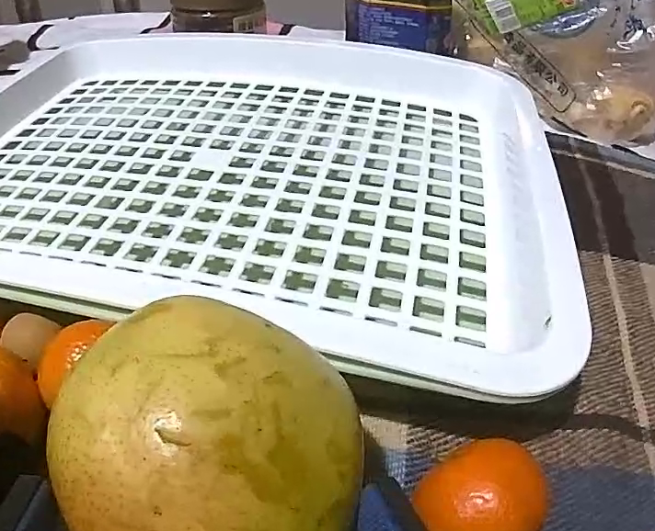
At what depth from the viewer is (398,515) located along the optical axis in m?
0.10

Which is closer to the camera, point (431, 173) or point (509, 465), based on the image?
point (509, 465)

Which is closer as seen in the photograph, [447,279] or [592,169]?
[447,279]

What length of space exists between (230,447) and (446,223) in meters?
0.17

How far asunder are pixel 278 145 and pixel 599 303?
17.1cm

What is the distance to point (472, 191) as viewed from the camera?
261 millimetres

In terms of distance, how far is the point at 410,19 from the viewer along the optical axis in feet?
1.09

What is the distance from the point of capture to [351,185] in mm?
257

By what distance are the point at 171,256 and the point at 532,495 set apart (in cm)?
15.4

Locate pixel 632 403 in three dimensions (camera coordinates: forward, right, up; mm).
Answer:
(185, 116, -46)

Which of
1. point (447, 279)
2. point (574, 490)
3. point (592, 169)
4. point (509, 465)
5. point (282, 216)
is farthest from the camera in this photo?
point (592, 169)

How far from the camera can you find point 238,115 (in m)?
0.31

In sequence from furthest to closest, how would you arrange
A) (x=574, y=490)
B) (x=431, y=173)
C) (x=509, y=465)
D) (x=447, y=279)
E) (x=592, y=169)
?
(x=592, y=169)
(x=431, y=173)
(x=447, y=279)
(x=574, y=490)
(x=509, y=465)

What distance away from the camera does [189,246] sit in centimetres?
21.6

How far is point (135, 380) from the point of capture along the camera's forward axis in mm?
98

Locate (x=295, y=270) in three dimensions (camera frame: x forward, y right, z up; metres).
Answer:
(0.209, -0.012, -0.002)

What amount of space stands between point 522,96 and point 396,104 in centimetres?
7.7

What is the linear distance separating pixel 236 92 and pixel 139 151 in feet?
0.29

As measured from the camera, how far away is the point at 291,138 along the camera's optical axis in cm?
29.6

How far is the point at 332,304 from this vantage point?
195 mm

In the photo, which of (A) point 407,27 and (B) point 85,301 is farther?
(A) point 407,27

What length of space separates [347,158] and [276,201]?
0.05 meters

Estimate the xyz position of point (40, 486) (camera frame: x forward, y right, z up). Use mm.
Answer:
(93, -55, -43)
